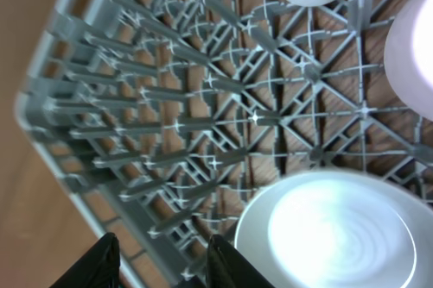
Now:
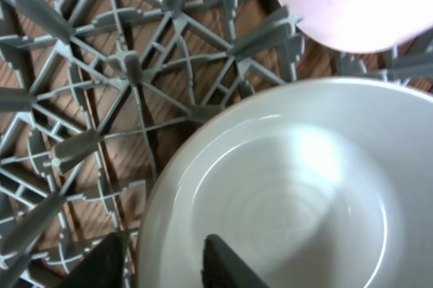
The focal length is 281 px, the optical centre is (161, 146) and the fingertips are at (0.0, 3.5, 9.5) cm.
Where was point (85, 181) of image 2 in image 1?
[234, 178]
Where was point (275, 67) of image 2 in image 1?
[405, 127]
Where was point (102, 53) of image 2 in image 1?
[260, 102]
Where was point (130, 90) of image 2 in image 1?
[272, 127]
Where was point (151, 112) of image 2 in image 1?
[288, 142]
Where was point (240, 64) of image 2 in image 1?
[363, 121]
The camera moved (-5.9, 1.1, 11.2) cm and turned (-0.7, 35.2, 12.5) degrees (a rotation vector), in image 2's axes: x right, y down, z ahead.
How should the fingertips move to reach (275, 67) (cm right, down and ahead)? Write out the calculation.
Match in image 1: (405, 127)
Lens distortion: small
Corrected for the turn = (405, 127) rotated by (0.7, -35.2, -12.5) degrees = (183, 105)
Disparity in x = 183 - 275 = -92 px
Pixels from centre = 183 - 161 = 22 px
Depth = (focal length · move right - pixels from centre · move ahead) / disparity = (281 · (-5.9) - 22 · 11.2) / (-92) = (-1657.9 - 246.4) / (-92) = -1904.3 / (-92) = 20.7 cm
Right of the camera = (x - centre x) · depth / focal length = (275 - 161) · 20.7 / 281 = 8.4 cm
Down from the camera = (y - centre y) · depth / focal length = (67 - 146) · 20.7 / 281 = -5.8 cm
From the fingertips = (right, down, depth) - fingertips = (8.4, -5.8, 20.7) - (0.0, 3.5, 9.5) = (8.4, -9.3, 11.2) cm
Between the fingers? no
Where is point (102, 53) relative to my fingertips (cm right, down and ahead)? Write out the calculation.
Match in image 1: (260, 102)
Lens distortion: small
Corrected for the turn = (260, 102) rotated by (0.7, -35.2, -12.5) degrees = (71, 98)
Disparity in y = 98 - 53 = 45 px
Pixels from centre = 98 - 146 = -48 px
Depth = (focal length · move down - pixels from centre · move ahead) / disparity = (281 · 1.1 - (-48) · 11.2) / 45 = (309.1 - (-537.6)) / 45 = 846.7 / 45 = 18.8 cm
Right of the camera = (x - centre x) · depth / focal length = (102 - 161) · 18.8 / 281 = -3.9 cm
Down from the camera = (y - centre y) · depth / focal length = (53 - 146) · 18.8 / 281 = -6.2 cm
From the fingertips = (right, down, depth) - fingertips = (-3.9, -6.2, 18.8) - (0.0, 3.5, 9.5) = (-3.9, -9.7, 9.3) cm
Between the fingers? no
